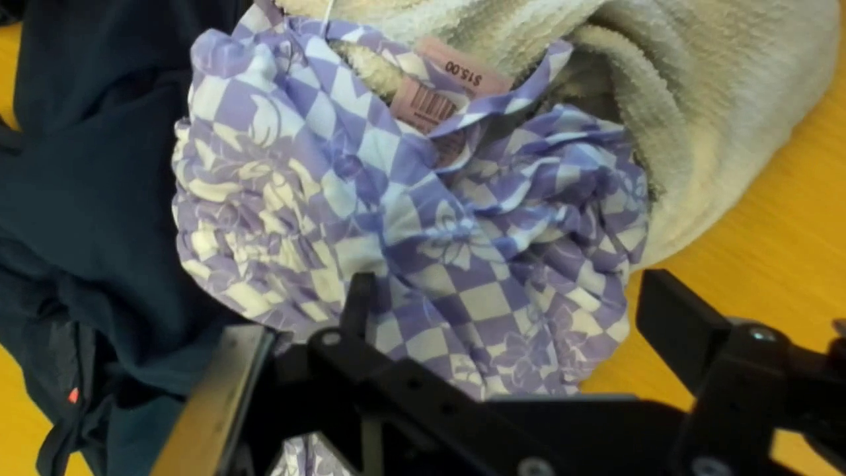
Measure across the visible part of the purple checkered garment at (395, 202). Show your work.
True span: about 18.2 cm
Edges: (176, 173), (644, 236)
Apparent span = sqrt((644 - 176)^2 + (236 - 173)^2) = 472 px
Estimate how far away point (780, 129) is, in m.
0.208
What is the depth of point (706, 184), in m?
0.213
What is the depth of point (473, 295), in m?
0.163
